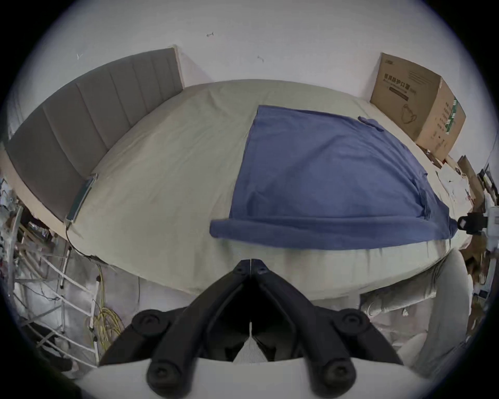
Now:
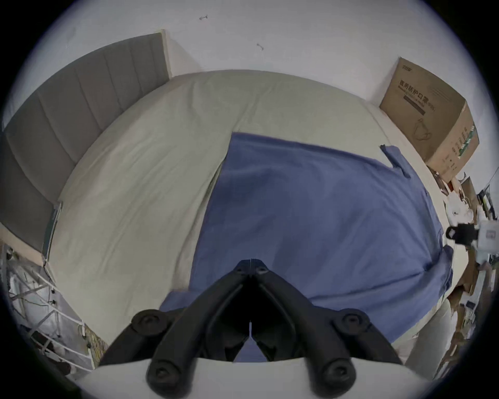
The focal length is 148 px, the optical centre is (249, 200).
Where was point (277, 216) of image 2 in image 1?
[289, 156]
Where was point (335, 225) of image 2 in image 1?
[330, 163]
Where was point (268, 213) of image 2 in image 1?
[283, 154]
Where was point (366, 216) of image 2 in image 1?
[353, 161]
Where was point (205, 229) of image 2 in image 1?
[243, 163]
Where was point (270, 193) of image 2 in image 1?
[283, 146]
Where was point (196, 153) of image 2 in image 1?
[228, 129]
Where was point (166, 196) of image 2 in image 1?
[211, 150]
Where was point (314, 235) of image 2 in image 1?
[316, 165]
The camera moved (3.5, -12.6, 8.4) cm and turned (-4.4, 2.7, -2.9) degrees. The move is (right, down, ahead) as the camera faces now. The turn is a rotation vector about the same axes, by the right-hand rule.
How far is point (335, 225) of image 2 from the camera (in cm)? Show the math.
Same point in image 1: (330, 163)
Lens distortion: too large to triangulate
Estimated depth ≈ 18.6 cm
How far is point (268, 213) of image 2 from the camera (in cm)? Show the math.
Same point in image 1: (283, 154)
Lens distortion: small
Corrected for the turn = (283, 154) rotated by (4.4, -2.7, 2.9) degrees = (279, 143)
Shift in y = 143 − 213 = -70 px
Pixels from centre = 143 − 200 = -57 px
Depth = (focal length × move down − pixels from centre × move ahead) ÷ shift = (148 × (-12.6) − (-57) × 8.4) ÷ (-70) = (-1864.8 − (-478.8)) ÷ (-70) = -1386 ÷ (-70) = 19.8 cm
